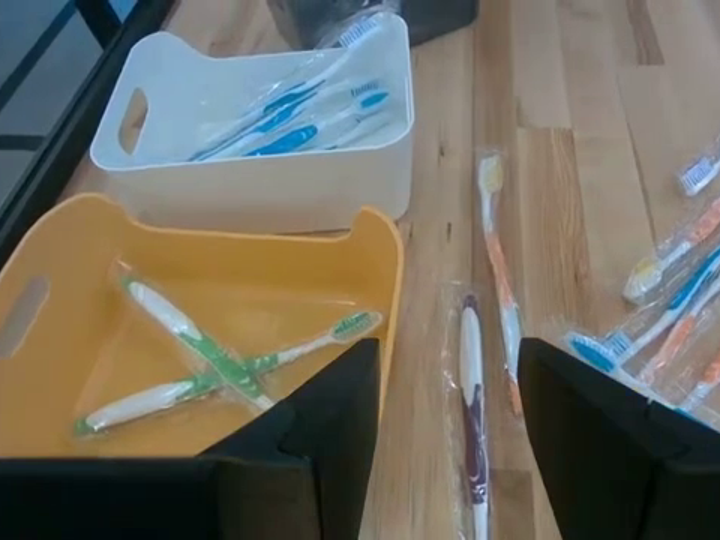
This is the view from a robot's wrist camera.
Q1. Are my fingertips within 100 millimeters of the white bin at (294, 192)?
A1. no

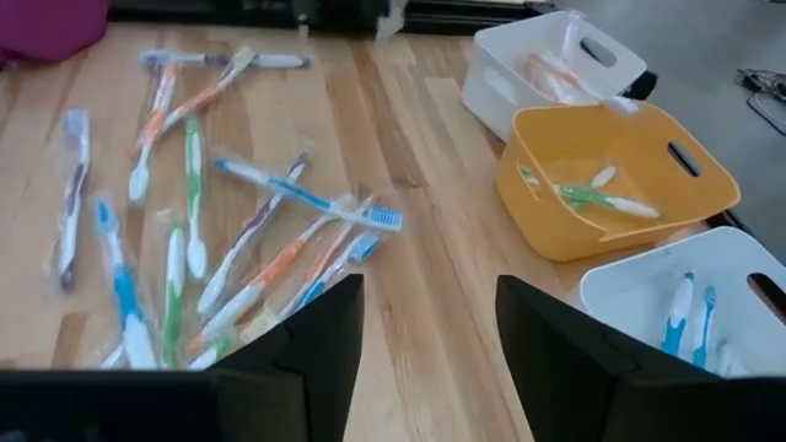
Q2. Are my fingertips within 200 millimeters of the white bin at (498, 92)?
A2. no

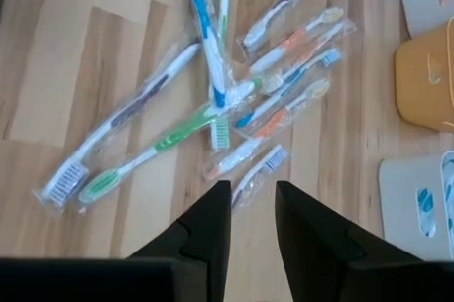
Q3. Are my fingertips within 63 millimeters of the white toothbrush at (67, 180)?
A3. no

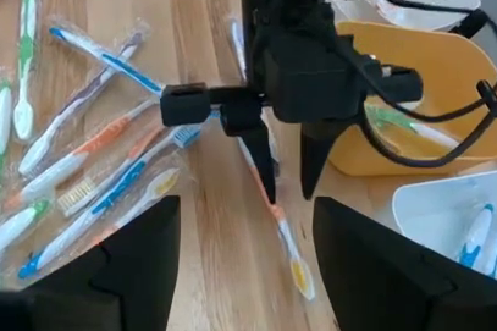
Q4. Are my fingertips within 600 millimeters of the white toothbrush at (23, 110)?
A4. yes

